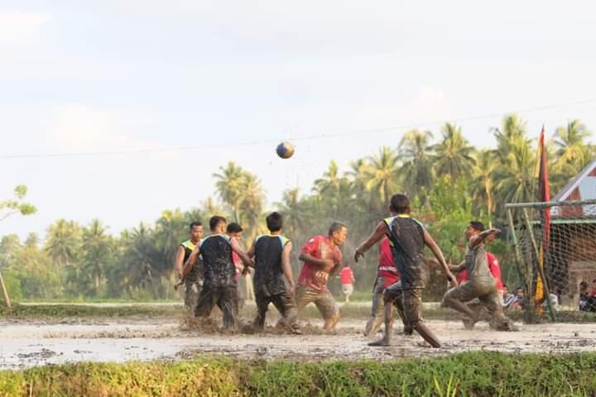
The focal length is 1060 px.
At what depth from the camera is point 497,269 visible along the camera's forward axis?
56.5 ft

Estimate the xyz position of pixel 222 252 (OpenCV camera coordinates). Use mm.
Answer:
(-1078, 771, 15141)

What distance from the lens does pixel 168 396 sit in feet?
23.9

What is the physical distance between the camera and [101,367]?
7484 millimetres

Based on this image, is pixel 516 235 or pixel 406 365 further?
pixel 516 235

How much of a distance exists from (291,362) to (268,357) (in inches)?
52.7

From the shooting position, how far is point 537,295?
19.2 metres

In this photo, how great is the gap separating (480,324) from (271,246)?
5090mm

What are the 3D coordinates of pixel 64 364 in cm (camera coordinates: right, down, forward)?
(-170, 121, 777)

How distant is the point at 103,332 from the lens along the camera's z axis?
16.8 m

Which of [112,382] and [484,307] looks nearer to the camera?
[112,382]

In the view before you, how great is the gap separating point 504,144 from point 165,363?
7379 cm

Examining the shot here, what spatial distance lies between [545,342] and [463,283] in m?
3.04

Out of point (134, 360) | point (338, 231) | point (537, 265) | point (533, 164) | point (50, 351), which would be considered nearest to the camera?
point (134, 360)

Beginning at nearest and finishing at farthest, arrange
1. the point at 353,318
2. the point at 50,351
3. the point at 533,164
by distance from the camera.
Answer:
the point at 50,351 → the point at 353,318 → the point at 533,164

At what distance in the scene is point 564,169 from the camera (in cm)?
7544

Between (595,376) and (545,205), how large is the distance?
36.1 ft

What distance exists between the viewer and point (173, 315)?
26.3 metres

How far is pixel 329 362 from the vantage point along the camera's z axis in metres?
8.12

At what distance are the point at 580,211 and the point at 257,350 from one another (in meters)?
28.8

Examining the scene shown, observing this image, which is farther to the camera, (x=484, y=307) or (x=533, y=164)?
(x=533, y=164)

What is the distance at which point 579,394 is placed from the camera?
7.79 metres

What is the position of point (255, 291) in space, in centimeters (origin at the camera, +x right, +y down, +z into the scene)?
(-60, 131, 1492)
